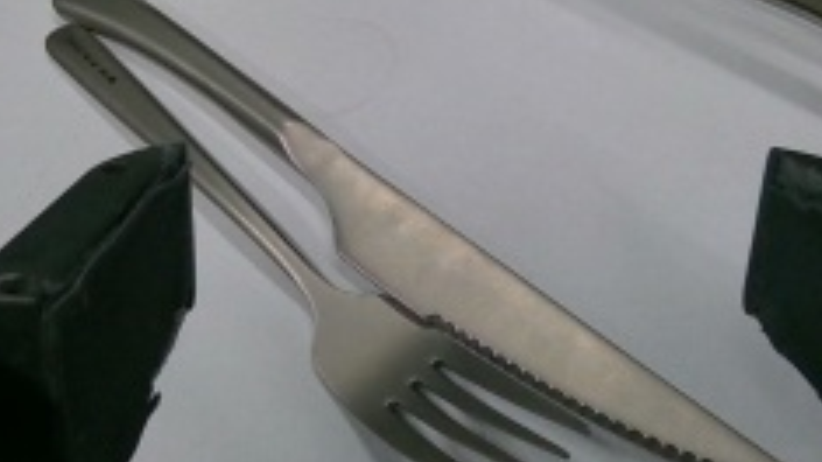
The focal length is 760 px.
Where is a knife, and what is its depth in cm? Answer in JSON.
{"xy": [404, 246], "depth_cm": 16.6}
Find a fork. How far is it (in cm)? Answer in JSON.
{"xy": [386, 362], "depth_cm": 14.8}
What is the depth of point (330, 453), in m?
0.138
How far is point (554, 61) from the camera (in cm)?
20.2
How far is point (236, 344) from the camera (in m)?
0.155
